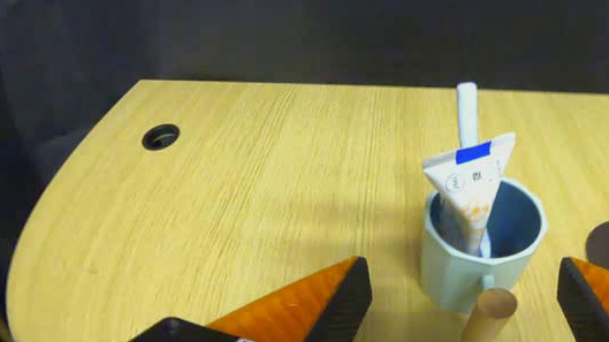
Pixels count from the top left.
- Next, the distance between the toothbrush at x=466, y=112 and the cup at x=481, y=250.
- ~10.0 centimeters
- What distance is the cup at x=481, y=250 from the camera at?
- ~20.4 centimeters
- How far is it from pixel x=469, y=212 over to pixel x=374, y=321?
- ~16.0 centimeters
